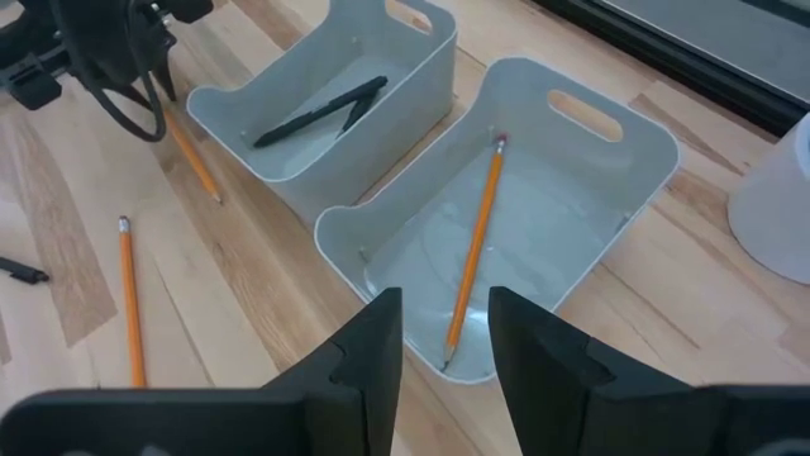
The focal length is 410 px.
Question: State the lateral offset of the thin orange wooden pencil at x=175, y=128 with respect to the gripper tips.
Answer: Left 251 mm

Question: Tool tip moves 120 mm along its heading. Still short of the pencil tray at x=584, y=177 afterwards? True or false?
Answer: True

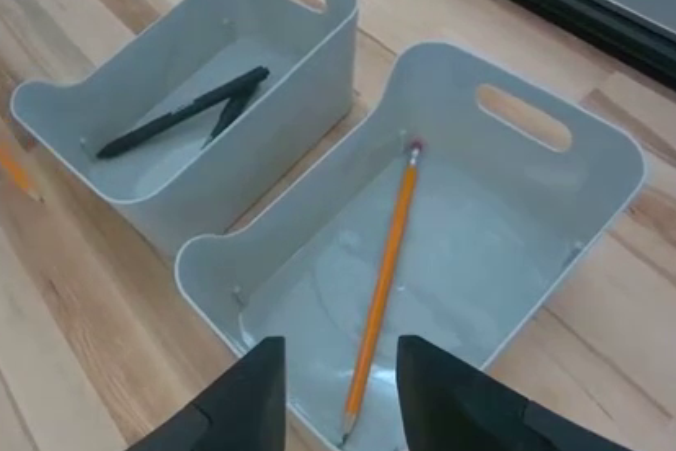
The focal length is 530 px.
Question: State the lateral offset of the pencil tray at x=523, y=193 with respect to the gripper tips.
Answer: Right 127 mm

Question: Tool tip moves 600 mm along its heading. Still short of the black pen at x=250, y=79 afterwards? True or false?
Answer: False

